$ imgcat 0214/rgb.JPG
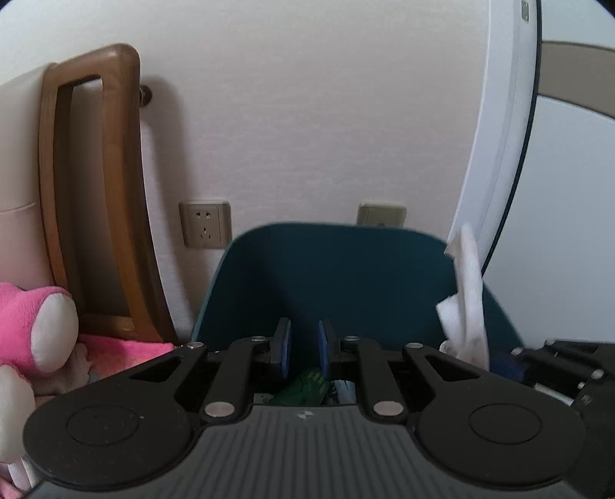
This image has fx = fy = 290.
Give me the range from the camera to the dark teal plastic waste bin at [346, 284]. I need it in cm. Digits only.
30.8
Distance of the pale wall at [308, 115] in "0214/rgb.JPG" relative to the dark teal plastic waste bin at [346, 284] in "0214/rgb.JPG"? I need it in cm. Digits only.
23.9
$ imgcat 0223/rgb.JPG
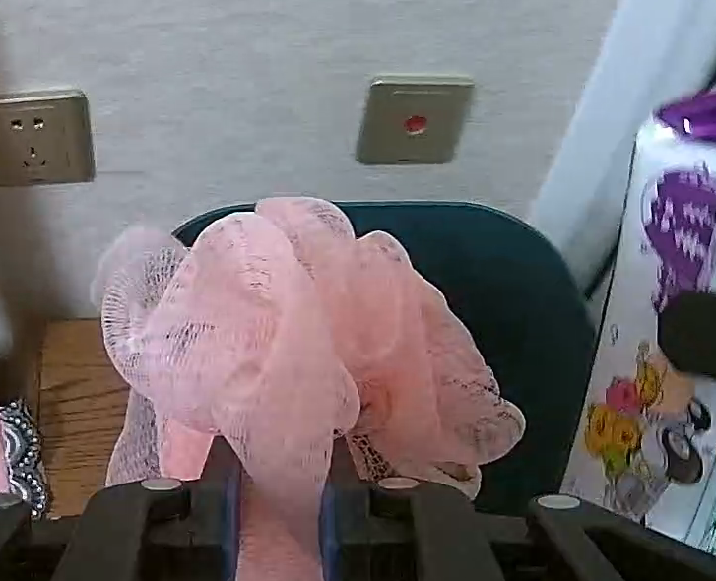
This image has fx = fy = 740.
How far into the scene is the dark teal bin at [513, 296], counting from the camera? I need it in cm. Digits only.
41.4
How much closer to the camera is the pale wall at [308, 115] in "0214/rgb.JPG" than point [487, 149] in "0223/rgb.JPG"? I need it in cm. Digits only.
24.7
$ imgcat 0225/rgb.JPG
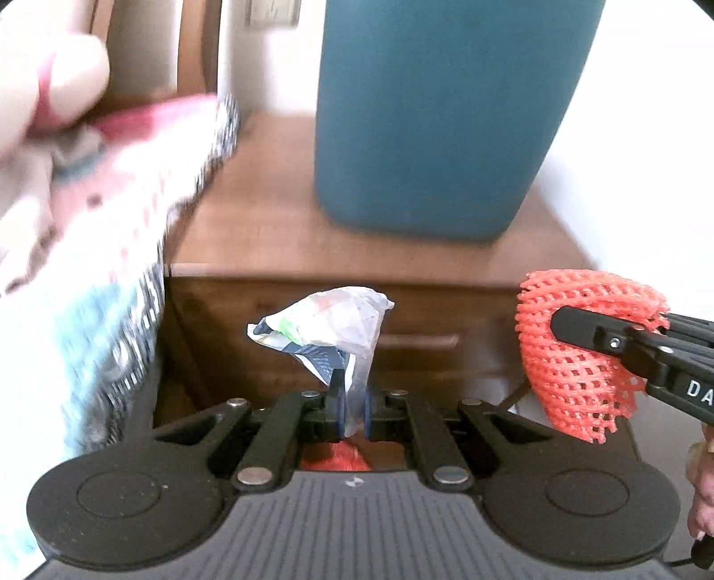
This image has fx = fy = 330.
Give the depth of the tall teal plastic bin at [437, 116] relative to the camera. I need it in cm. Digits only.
21.5
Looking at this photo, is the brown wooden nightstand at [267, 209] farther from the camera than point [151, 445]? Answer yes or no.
yes
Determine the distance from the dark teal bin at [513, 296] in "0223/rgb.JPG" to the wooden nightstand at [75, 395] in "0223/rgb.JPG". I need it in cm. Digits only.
39.3
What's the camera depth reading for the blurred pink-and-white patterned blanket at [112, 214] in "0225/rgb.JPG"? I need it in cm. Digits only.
24.7
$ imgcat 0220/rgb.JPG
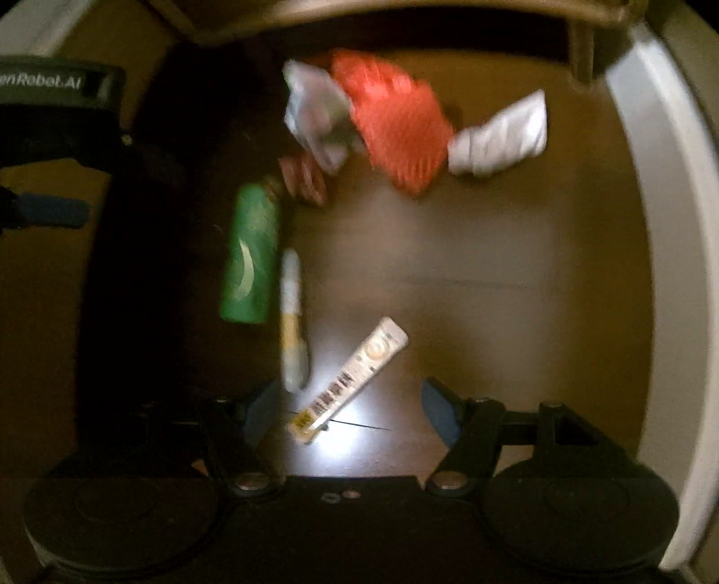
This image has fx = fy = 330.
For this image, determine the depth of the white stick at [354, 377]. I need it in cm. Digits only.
31.0
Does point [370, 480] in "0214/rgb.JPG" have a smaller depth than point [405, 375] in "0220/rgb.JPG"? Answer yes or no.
yes
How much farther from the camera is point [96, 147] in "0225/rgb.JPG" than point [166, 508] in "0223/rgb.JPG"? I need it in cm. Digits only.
21.7
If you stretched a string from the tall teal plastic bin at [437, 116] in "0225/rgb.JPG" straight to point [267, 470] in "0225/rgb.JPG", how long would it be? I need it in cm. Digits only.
24.2
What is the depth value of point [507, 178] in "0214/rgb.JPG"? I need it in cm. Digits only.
36.8
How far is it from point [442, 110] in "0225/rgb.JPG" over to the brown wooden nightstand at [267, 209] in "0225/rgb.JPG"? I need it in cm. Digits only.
17.8
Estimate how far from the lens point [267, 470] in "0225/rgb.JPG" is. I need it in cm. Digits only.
5.8
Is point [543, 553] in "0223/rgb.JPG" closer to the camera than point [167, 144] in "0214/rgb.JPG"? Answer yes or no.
yes
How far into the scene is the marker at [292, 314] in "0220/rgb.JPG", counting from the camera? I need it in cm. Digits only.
32.4
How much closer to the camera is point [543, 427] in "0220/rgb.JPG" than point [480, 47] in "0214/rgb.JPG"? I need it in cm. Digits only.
22.5
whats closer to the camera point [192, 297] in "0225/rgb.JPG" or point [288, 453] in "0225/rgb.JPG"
point [288, 453] in "0225/rgb.JPG"
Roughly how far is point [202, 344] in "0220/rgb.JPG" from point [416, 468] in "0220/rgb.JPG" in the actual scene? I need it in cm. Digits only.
27.9
